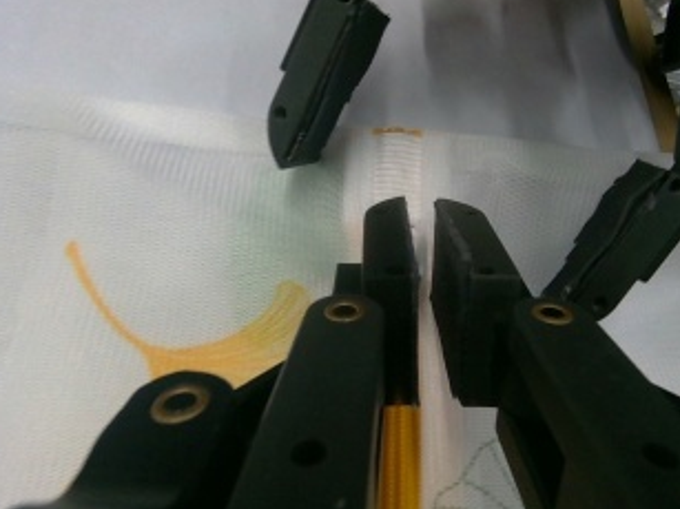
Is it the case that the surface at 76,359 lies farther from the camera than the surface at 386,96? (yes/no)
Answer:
no
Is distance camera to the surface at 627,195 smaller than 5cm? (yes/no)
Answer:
no
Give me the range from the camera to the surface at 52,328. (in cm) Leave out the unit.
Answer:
10.0
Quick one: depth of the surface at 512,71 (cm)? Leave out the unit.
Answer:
15.6
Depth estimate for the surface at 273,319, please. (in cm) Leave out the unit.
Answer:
10.5
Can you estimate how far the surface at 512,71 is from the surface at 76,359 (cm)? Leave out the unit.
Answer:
14.8
